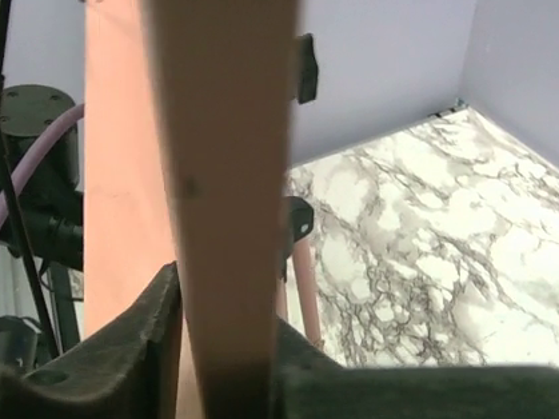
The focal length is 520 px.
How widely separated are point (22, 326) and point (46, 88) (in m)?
0.288

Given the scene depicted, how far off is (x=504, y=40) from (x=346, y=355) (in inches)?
21.42

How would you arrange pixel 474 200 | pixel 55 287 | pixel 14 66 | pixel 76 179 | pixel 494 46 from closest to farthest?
pixel 76 179 → pixel 14 66 → pixel 55 287 → pixel 474 200 → pixel 494 46

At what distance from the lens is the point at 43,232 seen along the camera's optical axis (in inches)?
13.78

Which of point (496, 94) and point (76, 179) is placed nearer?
point (76, 179)

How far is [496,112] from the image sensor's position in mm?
892

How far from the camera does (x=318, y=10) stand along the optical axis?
0.726 meters

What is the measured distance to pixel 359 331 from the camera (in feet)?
2.065

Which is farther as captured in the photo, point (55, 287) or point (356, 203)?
point (356, 203)

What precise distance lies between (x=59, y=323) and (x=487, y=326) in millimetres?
528

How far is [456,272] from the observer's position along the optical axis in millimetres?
680

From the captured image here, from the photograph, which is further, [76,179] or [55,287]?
[55,287]

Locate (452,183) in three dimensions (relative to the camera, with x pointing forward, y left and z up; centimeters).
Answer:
(79.3, -25.3, 3.8)

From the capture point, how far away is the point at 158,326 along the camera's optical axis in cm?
9.7

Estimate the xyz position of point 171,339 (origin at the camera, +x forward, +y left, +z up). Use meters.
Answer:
(0.106, 0.022, -0.027)

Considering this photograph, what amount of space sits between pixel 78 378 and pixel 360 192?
0.737 m

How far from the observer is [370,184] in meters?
0.802

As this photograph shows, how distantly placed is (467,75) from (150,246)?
0.857m

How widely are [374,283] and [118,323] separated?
1.973 ft

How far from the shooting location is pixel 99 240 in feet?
0.626

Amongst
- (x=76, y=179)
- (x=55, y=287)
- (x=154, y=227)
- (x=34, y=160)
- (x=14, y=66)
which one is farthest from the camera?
(x=55, y=287)

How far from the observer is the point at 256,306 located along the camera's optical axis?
6.8cm

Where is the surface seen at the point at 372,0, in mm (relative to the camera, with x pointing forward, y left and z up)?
(755, -131, 297)
